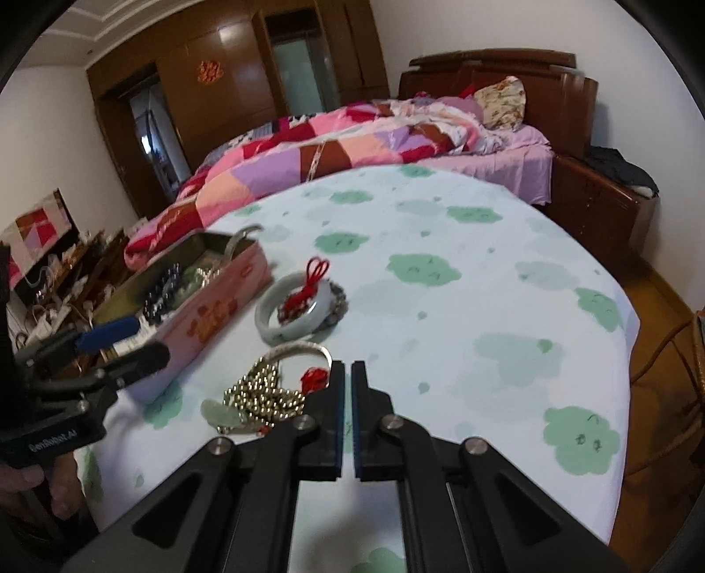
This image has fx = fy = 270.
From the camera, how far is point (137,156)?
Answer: 248.1 cm
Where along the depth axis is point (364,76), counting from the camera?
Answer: 244.5 cm
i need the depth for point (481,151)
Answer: 91.6 cm
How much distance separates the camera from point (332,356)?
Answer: 19.9 cm
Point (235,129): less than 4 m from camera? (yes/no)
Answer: Yes
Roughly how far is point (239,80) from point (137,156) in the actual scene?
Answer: 176.6 cm
